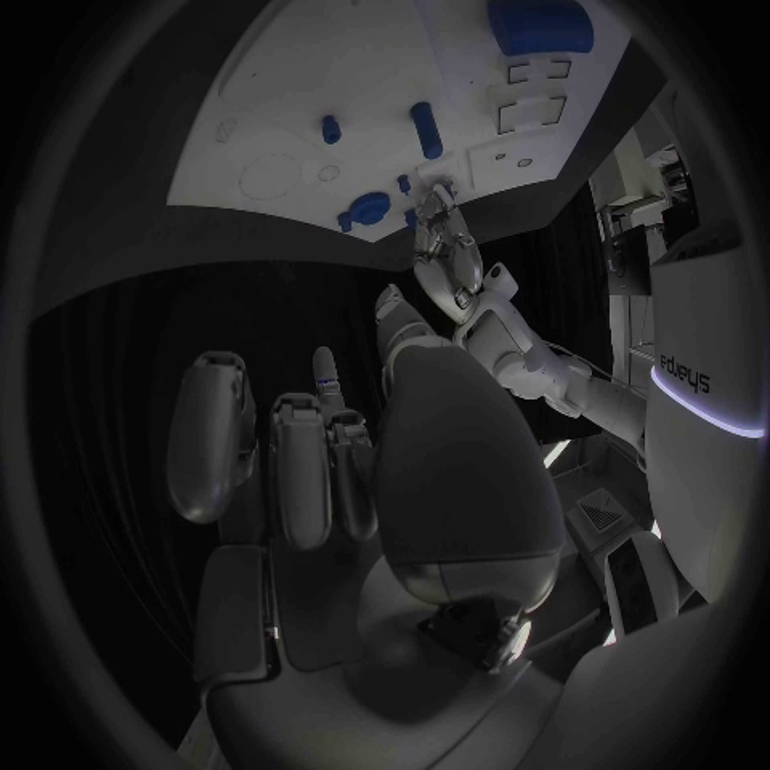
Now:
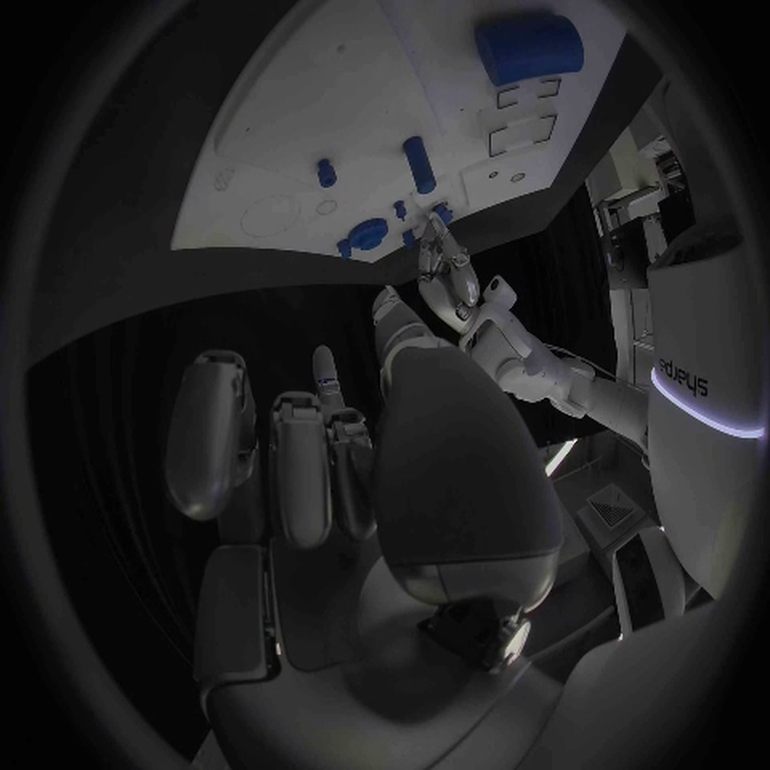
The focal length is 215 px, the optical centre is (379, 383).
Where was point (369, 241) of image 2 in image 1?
[370, 216]
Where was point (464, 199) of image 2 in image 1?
[469, 181]
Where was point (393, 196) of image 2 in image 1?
[398, 169]
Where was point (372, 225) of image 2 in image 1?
[375, 199]
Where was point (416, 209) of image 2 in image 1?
[420, 185]
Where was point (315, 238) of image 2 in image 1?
[315, 207]
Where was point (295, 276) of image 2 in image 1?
[293, 250]
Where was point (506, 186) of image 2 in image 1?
[512, 171]
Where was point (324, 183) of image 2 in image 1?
[328, 139]
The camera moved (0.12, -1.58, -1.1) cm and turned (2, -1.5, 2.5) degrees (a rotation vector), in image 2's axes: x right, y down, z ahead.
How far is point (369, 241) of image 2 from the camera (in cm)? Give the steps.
In image 1: (370, 216)
Lens distortion: too large to triangulate
Estimated depth ≈ 29.6 cm
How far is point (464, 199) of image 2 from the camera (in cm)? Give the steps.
In image 1: (469, 181)
Lens distortion: too large to triangulate
Estimated depth ≈ 26.9 cm
